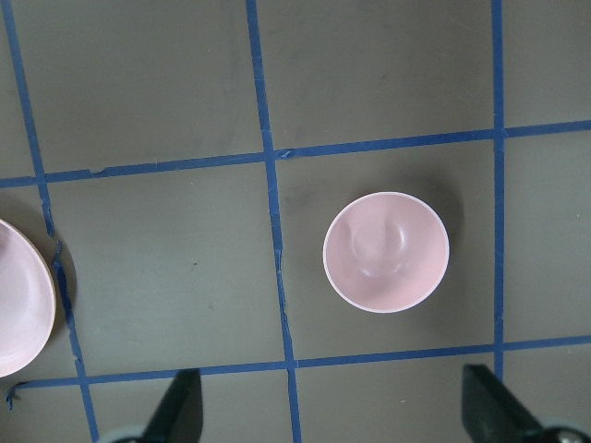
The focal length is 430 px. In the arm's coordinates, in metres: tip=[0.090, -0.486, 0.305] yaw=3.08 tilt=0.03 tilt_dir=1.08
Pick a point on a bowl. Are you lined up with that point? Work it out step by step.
Bowl: pixel (386, 242)
Where the gripper would land: (314, 240)
Error right in the picture ≈ 0.075 m
Error up in the picture ≈ -0.002 m
Picture right, in the arm's axes = (cos(yaw), sin(yaw)) = (cos(3.08), sin(3.08)) = (-0.998, 0.062)
Picture up, in the arm's axes = (-sin(yaw), cos(yaw)) = (-0.062, -0.998)
Move = error right * picture right + error up * picture up = 0.075 * (-0.998, 0.062) + (-0.002) * (-0.062, -0.998) = (-0.075, 0.007) m
New position = tip + move = (0.090, -0.486) + (-0.075, 0.007) = (0.015, -0.479) m
Length of the move = sqrt((-0.075)^2 + 0.007^2) = 0.075 m
Lined up (within 0.02 m)? 0.075 >= 0.02, so no
